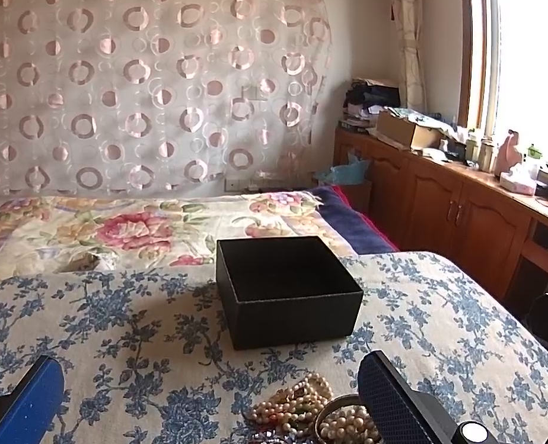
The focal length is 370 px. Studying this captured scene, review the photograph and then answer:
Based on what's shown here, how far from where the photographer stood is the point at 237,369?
1.012ft

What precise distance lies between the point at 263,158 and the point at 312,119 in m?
0.427

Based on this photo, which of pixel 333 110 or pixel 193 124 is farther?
pixel 333 110

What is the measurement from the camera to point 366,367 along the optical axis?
107 mm

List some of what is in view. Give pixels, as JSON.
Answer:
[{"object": "empty open black box", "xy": [289, 289]}]

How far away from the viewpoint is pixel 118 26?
172.8 cm

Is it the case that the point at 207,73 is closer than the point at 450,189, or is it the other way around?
the point at 450,189

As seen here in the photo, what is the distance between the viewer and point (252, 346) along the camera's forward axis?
33.4 cm

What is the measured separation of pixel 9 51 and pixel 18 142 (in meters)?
0.569

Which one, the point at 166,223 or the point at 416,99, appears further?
the point at 416,99

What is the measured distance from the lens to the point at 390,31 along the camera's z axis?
2.282m

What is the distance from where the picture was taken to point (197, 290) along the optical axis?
419mm

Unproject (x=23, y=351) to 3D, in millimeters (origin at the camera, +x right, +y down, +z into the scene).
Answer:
(-241, 126, 278)

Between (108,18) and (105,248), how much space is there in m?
1.453

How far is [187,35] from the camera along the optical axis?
6.197 feet

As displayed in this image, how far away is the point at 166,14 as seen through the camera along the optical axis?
1799 millimetres

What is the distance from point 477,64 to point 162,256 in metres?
1.985

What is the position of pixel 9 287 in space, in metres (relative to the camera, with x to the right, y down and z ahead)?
(-0.332, 0.078, 0.367)
